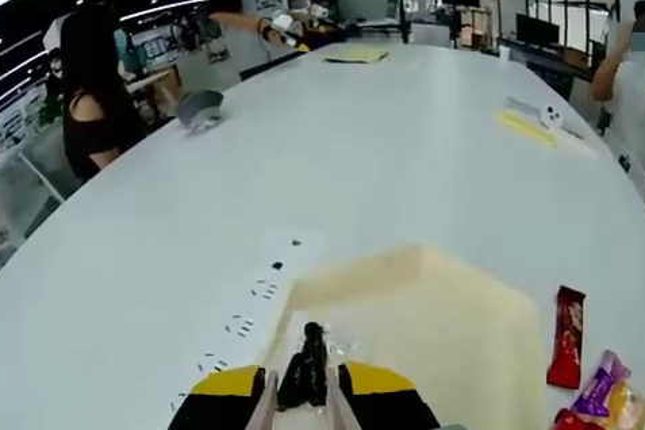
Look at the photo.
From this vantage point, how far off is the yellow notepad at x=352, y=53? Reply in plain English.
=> The camera is 1.062 metres from the yellow notepad at x=352, y=53.
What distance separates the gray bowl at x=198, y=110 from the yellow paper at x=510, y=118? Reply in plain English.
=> Estimated: 0.693 metres.
